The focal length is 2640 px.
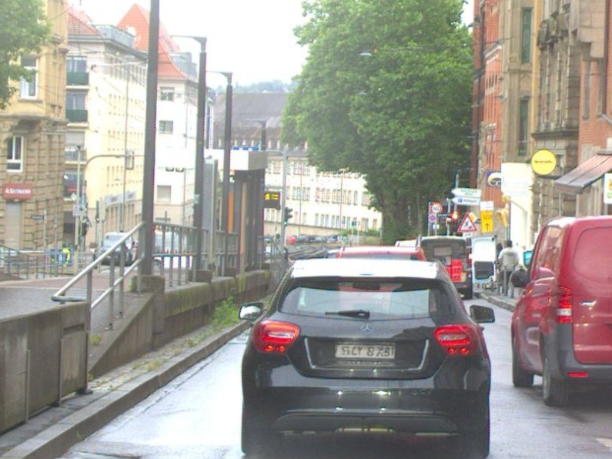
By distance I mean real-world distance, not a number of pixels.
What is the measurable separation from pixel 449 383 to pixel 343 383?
712 mm

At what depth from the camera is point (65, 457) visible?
57.7 feet

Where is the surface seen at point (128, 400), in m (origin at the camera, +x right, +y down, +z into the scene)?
(-1.51, 1.43, 22.36)

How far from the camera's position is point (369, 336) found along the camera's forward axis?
704 inches

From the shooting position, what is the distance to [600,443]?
809 inches

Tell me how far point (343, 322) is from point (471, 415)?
3.50 ft

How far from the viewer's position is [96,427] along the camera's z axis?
19.5m

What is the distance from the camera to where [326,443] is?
59.0 ft

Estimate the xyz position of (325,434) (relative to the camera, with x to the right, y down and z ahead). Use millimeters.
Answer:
(131, 1379, 17849)

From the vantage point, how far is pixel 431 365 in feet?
57.6

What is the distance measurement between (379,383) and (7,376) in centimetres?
253

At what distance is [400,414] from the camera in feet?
58.3

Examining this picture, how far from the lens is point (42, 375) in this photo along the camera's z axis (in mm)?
18786

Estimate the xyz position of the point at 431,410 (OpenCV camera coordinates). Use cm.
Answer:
(84, 121, 1775)

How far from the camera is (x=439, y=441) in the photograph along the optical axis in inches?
707

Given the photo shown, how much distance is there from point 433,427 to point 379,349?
2.13 feet

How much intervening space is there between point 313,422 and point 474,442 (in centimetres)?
110

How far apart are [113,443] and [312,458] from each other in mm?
2166
